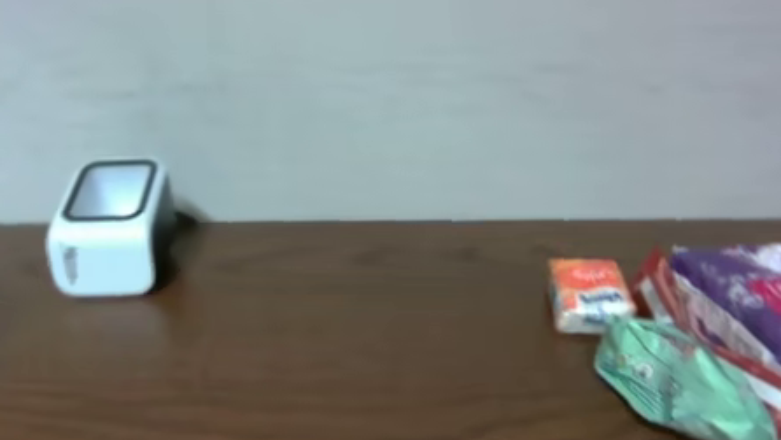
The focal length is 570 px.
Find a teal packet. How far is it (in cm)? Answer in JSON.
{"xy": [687, 391], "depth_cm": 31.5}
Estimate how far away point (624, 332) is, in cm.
35.9
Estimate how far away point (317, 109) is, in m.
0.555
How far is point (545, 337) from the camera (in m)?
0.427
